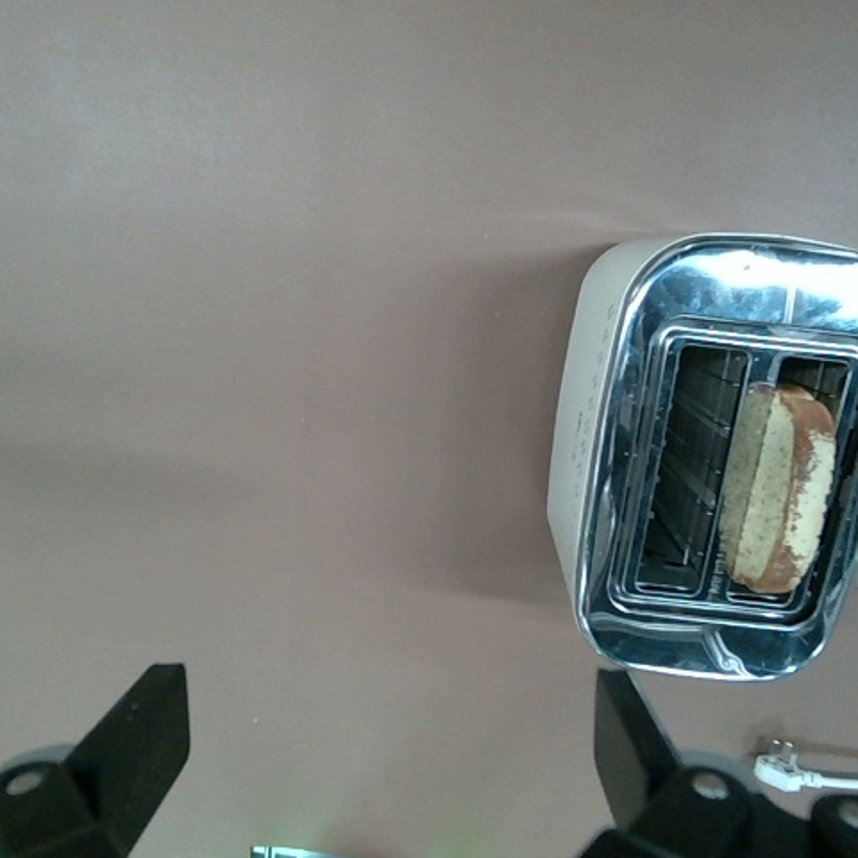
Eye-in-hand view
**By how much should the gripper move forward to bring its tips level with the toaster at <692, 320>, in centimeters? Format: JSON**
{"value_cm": 19.7}

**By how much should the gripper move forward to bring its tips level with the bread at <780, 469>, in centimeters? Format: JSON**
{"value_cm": 17.3}

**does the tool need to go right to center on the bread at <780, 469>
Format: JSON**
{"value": true}

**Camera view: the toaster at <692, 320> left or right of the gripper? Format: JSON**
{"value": "right"}

